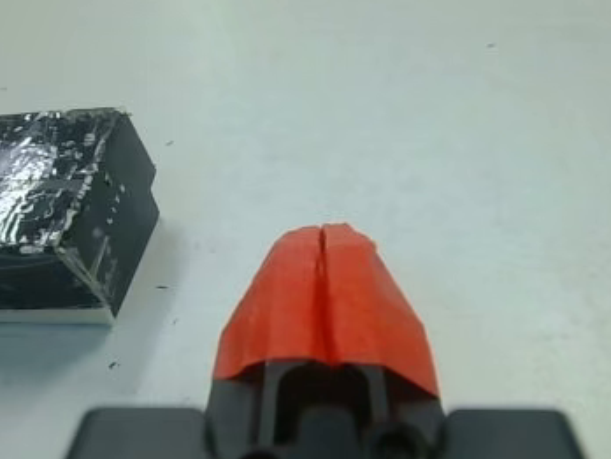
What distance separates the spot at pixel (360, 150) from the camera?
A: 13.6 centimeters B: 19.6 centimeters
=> B
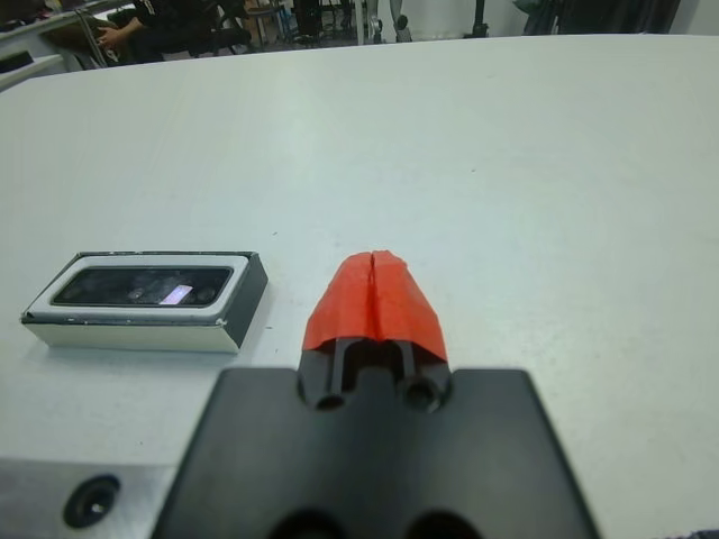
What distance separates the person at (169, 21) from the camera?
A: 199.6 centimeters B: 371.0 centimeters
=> A
